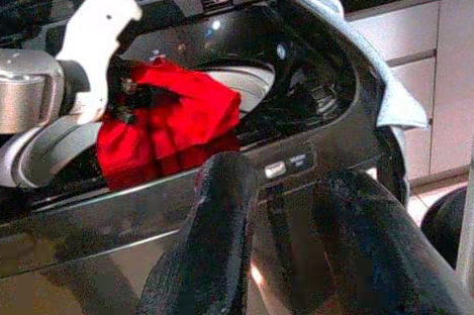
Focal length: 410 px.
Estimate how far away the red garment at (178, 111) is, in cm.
43.0
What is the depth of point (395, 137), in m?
0.366
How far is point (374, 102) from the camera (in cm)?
37.2
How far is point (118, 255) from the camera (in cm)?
34.3
